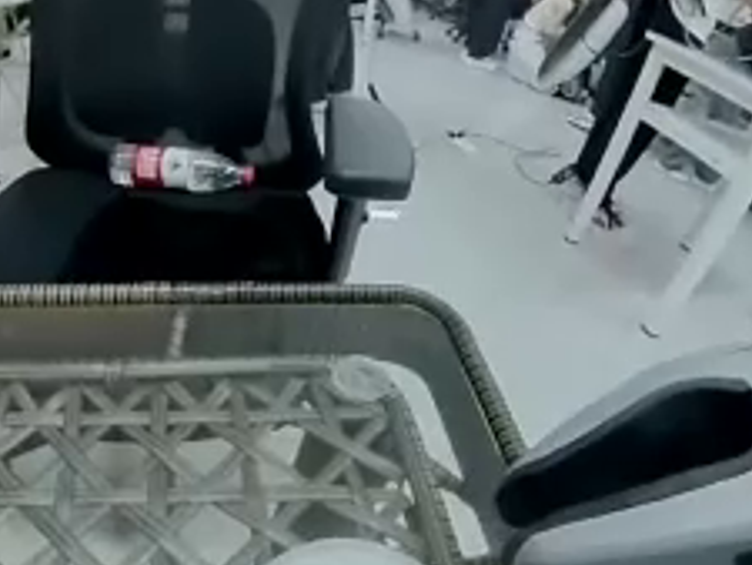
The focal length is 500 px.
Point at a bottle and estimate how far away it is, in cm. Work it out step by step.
Location: (188, 172)
Edges: (108, 168), (252, 168)
Size in pixels = 252 - 108 = 144 px
Physical size ≈ 23.1 cm
Distance from the camera = focal length * physical size / size in pixels = 500 * 23.1 / 144 = 80.2 cm
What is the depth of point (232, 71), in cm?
70.0
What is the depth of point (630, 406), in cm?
17.4
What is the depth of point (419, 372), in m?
0.30
